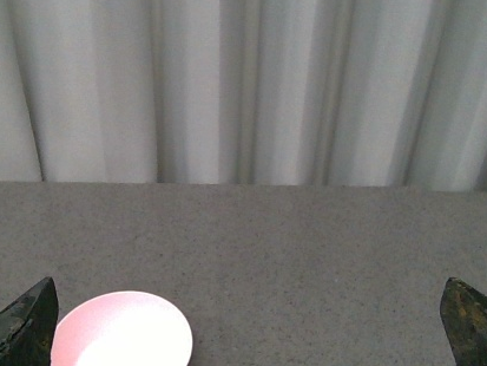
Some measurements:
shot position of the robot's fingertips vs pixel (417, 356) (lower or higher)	higher
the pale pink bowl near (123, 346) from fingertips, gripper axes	8.3 cm left; 28.7 cm down; 23.2 cm forward
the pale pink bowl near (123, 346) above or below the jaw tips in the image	below
